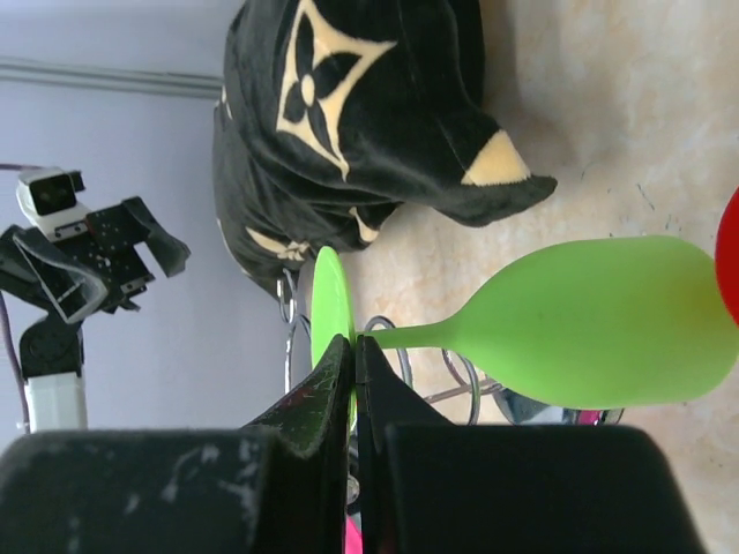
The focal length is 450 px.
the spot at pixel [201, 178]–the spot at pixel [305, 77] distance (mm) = 618
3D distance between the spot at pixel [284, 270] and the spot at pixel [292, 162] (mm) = 402
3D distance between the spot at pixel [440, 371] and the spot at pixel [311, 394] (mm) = 501
